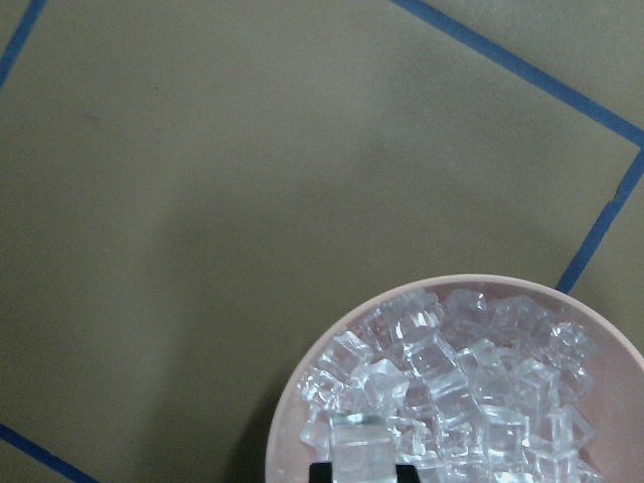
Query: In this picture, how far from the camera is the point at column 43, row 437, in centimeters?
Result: Depth: 33.2 centimetres.
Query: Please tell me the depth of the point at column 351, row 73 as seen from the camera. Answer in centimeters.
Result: It's roughly 31.1 centimetres from the lens.
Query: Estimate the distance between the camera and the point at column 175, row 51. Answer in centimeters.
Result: It's about 31.4 centimetres away.
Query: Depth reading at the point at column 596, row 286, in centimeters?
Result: I'd say 31.4 centimetres.
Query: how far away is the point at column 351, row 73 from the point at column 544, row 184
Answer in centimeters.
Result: Just about 14.9 centimetres.
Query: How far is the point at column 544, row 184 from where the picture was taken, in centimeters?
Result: Its depth is about 31.1 centimetres.
